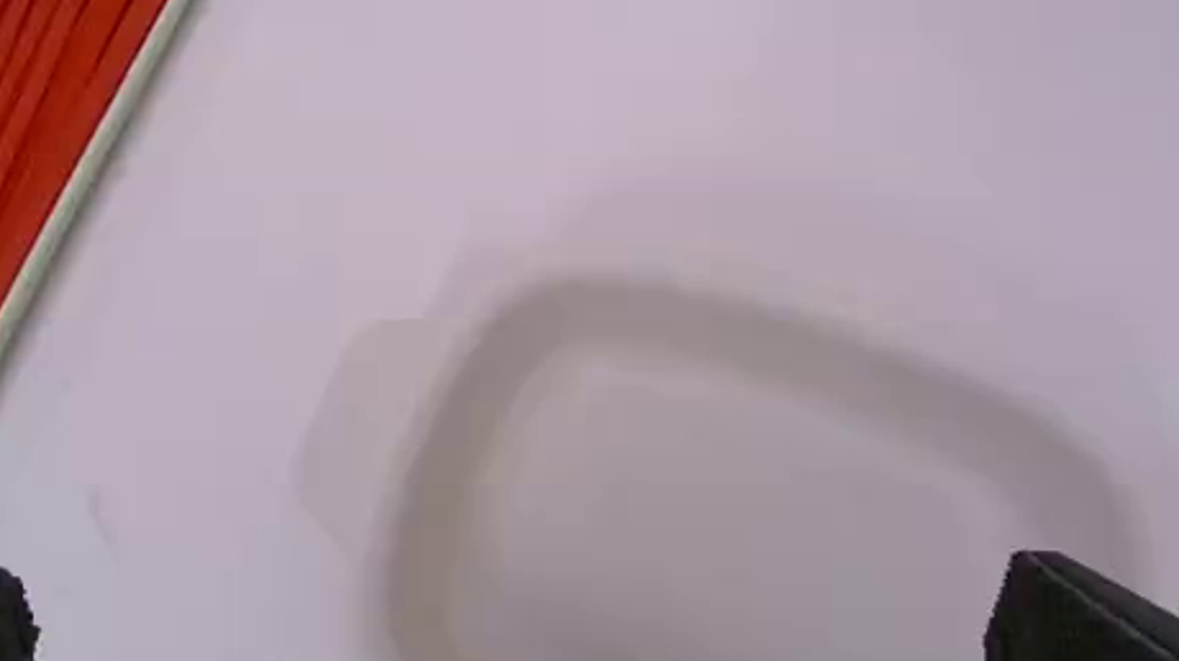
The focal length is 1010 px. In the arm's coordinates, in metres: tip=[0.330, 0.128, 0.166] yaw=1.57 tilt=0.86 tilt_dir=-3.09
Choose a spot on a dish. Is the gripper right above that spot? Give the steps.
Dish: pixel (713, 518)
Spot straight below the gripper: (567, 659)
Gap right in the picture ≈ 0.043 m
Gap up in the picture ≈ 0.038 m
Picture right, in the arm's axes = (cos(yaw), sin(yaw)) = (cos(1.57), sin(1.57)) = (0.001, 1.000)
Picture up, in the arm's axes = (-sin(yaw), cos(yaw)) = (-1.000, 0.001)
Move = gap right * picture right + gap up * picture up = 0.043 * (0.001, 1.000) + 0.038 * (-1.000, 0.001) = (-0.038, 0.043) m
Target = tip + move = (0.330, 0.128) + (-0.038, 0.043) = (0.292, 0.171) m
Length of the move = sqrt((-0.038)^2 + 0.043^2) = 0.057 m
Lined up (within 0.02 m)? 0.057 >= 0.02, so no
